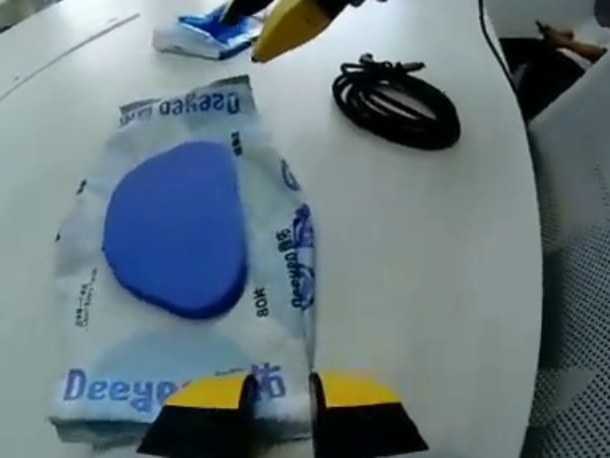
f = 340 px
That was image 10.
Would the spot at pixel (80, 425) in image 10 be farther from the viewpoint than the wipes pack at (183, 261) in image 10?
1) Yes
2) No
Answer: 2)
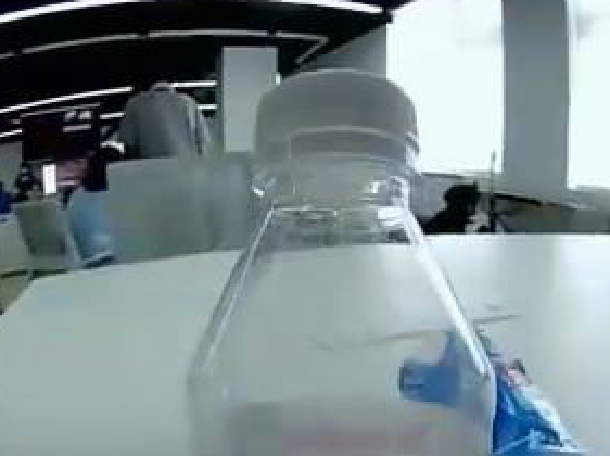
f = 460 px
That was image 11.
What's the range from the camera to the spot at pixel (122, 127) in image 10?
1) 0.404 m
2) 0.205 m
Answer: 2)
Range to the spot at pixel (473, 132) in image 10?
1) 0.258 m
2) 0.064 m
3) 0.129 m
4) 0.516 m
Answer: 1)
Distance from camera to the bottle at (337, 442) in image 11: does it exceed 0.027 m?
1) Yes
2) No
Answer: 1)
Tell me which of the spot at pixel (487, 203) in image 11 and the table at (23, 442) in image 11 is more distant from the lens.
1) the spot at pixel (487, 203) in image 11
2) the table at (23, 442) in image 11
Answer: 1)
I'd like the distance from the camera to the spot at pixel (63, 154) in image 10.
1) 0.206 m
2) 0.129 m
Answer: 1)
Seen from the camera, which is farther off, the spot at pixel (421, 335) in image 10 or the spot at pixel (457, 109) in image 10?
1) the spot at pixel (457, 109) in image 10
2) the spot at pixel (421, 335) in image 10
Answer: 1)
